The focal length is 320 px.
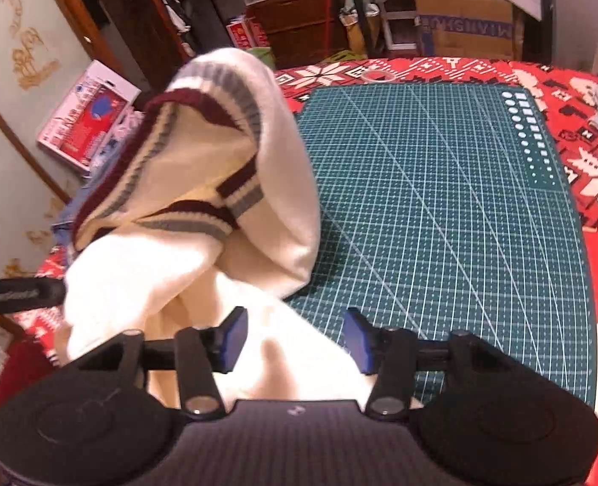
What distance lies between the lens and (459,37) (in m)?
1.120

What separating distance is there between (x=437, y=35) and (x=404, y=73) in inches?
48.18

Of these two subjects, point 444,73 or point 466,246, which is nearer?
point 466,246

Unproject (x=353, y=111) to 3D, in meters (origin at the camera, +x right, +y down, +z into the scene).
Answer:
(0.065, -0.157, 0.351)

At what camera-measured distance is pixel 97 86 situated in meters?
1.232

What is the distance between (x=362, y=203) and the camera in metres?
0.259

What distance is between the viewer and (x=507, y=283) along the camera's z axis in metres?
0.178

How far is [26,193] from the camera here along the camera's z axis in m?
1.076

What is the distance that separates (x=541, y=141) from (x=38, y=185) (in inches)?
69.44

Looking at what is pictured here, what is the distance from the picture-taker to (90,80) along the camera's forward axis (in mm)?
1196

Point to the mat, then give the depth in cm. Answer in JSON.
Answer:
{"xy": [456, 214], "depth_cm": 22.3}

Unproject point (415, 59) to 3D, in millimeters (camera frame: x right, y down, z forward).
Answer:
(180, -282, 402)

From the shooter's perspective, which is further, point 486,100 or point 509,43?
point 509,43

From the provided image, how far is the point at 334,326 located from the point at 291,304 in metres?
0.037

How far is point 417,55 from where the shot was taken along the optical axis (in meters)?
1.444

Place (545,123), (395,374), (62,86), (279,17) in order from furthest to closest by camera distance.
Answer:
(279,17), (62,86), (545,123), (395,374)

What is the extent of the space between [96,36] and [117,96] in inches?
16.16

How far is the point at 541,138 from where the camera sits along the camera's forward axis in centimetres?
23.8

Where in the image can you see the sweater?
(205, 197)
